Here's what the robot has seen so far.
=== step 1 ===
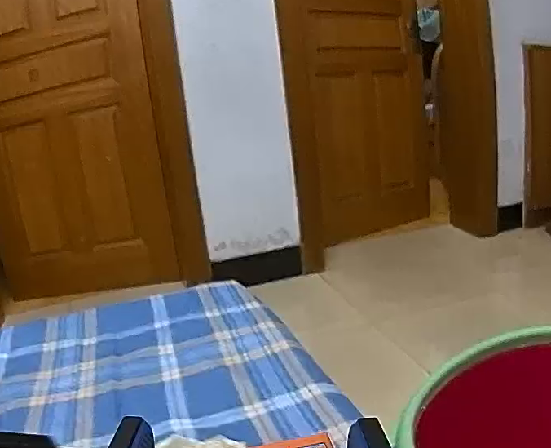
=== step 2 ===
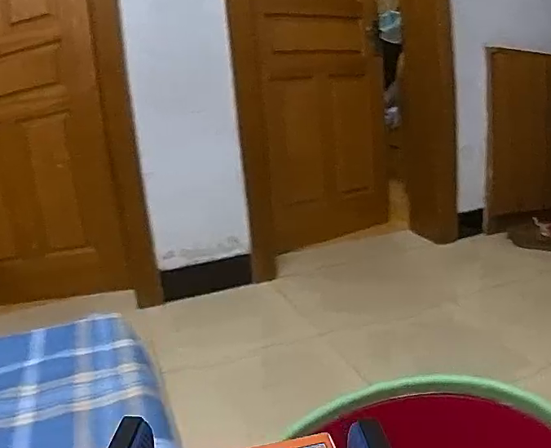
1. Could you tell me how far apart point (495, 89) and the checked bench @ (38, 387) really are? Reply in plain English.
Just about 2.23 metres.
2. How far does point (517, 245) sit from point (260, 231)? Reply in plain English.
1.17 metres or so.
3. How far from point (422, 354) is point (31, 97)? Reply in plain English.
Best guess: 1.64 metres.
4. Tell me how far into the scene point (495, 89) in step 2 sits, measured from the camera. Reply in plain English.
Somewhere near 2.09 metres.
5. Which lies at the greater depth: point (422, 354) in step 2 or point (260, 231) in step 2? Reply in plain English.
Point (260, 231) in step 2 is further.
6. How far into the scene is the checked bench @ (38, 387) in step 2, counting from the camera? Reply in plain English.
It's about 0.35 metres away.
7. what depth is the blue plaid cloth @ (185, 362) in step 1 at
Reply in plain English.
About 0.36 metres from the camera.
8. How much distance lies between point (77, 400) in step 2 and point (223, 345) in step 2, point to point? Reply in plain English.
About 1.19 metres, straight-line.
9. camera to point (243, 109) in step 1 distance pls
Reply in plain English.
Looks like 1.74 metres.
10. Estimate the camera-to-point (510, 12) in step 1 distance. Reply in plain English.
Estimated at 1.96 metres.
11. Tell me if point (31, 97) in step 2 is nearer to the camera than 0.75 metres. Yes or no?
No.
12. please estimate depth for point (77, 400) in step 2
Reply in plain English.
Around 0.33 metres.
